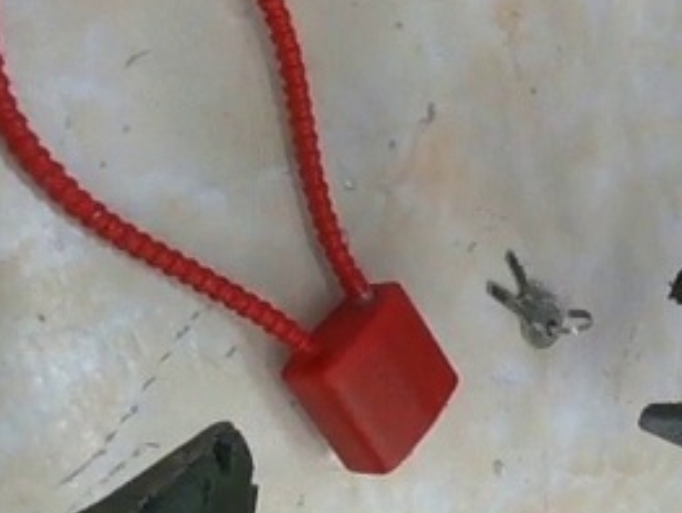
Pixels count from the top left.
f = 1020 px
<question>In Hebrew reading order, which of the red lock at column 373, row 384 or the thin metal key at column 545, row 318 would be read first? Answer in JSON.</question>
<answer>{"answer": "the thin metal key"}</answer>
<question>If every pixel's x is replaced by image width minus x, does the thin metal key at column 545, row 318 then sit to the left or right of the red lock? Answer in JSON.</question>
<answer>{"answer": "left"}</answer>
